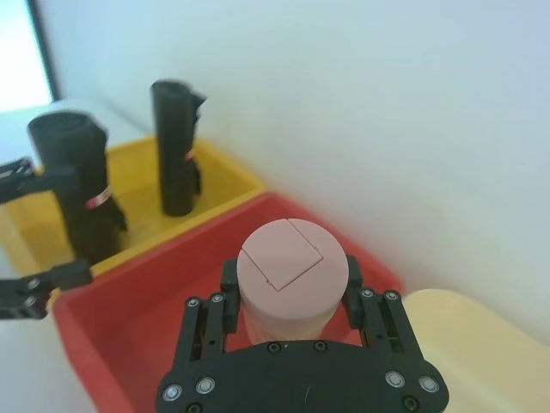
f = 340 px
Prompt: Can you tell me whether the spot at pixel column 1, row 112 or the spot at pixel column 353, row 25 is closer to the camera?
Response: spot at pixel column 353, row 25

Prompt: Where along the depth axis is the spot at pixel column 285, row 32, counting from the camera (mm)? Digits only.
Response: 336

Prompt: how far apart the spot at pixel column 285, row 381 and the spot at pixel column 259, row 360
Use mm. Digits only.
Response: 12

Prompt: The spot at pixel column 514, row 137 — depth (mm)? Digits only.
Response: 240

Prompt: Is the camera more than 83 mm away from the spot at pixel column 259, row 360? True or false?
Response: true

Prompt: What's the camera's distance to the spot at pixel column 336, row 20 (mm)? Digits only.
Response: 301

Prompt: The spot at pixel column 1, row 112 to the spot at pixel column 514, row 137, how far (mm)? Digits only.
Response: 694

